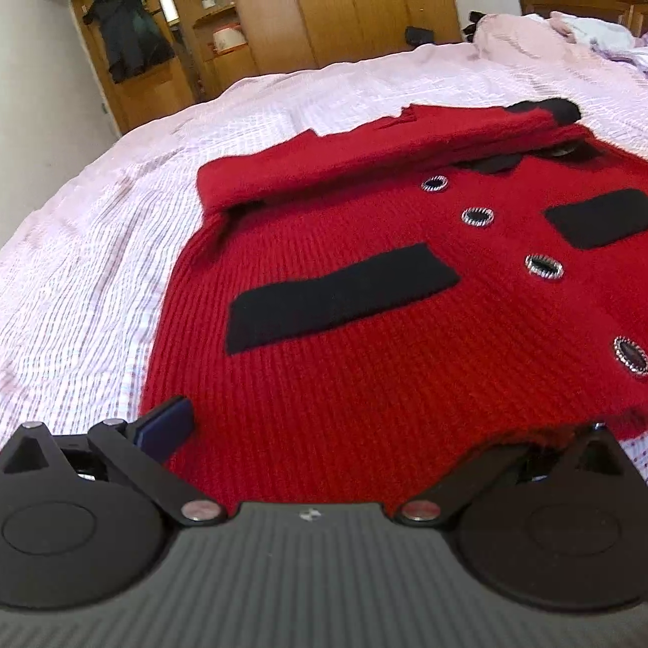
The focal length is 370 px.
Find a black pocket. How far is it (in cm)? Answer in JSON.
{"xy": [269, 313], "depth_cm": 19.5}
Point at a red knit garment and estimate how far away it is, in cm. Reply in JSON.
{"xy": [369, 408], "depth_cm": 13.7}
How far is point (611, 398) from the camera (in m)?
0.095
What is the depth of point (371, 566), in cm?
4.8
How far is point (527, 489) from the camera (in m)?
0.060
